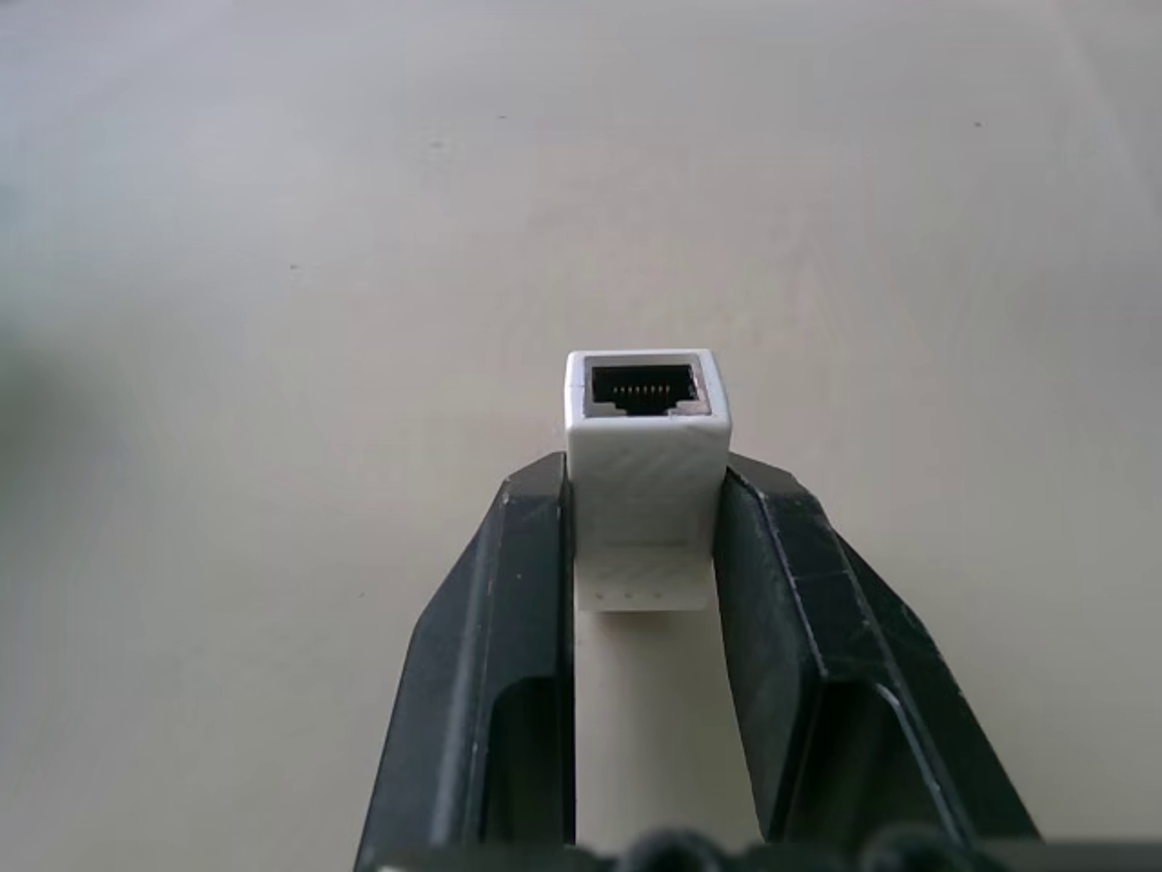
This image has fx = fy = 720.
Prompt: Hey, how wide's the white coupler at [641, 427]? Tell me briefly.
Response: Roughly 0.019 m.

